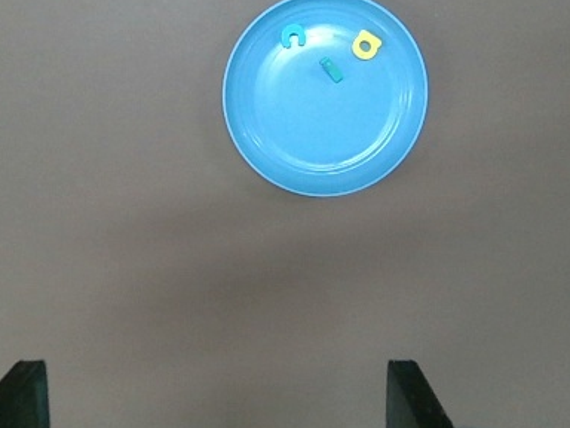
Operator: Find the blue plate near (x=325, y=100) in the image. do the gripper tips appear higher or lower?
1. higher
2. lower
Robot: 2
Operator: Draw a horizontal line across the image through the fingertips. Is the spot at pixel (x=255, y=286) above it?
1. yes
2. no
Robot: 1
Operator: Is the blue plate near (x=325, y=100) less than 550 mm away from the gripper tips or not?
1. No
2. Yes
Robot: 2
